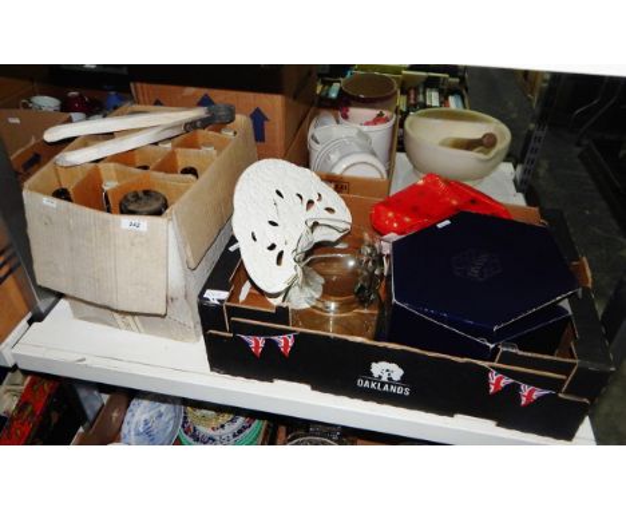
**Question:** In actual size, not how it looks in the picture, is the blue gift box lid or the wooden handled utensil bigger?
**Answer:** the wooden handled utensil

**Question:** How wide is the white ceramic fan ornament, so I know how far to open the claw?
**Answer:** about 20.1 centimetres

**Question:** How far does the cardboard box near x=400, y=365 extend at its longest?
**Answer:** about 58.0 centimetres

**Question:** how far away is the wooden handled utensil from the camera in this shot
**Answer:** about 115.2 centimetres

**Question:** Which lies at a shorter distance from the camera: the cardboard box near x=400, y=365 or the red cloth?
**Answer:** the cardboard box

